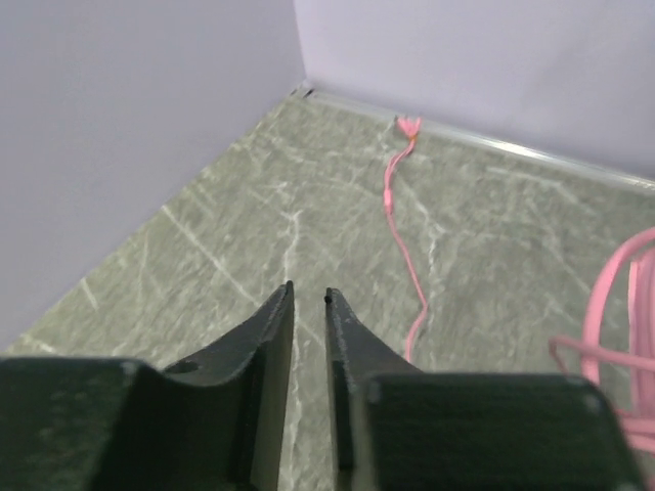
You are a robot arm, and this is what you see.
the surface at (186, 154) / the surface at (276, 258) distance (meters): 0.24
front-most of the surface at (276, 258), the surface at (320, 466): surface at (320, 466)
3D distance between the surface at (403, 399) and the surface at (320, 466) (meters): 0.39
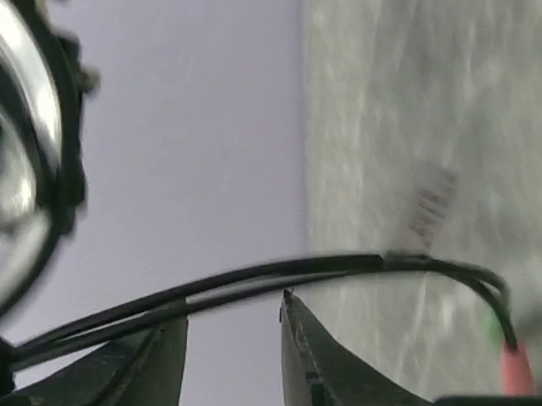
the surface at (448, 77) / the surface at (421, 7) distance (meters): 0.04
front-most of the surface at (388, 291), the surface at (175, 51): surface at (388, 291)
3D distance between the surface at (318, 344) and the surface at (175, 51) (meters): 0.53
